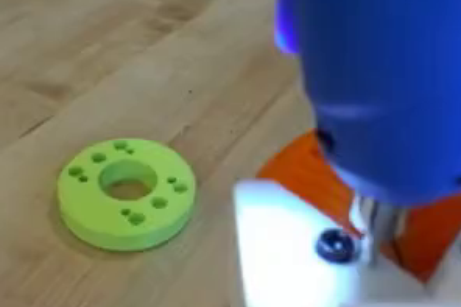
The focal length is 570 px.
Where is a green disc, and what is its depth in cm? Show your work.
Location: (119, 223)
Edges: (58, 194), (195, 194)
Apparent size = 195 - 58 = 137 px
Actual size ≈ 8.6 cm
Depth = focal length × actual size / apparent size = 570 × 8.6 / 137 = 35.8 cm
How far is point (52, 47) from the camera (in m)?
0.527
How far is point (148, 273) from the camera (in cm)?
33.6
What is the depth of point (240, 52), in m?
0.550
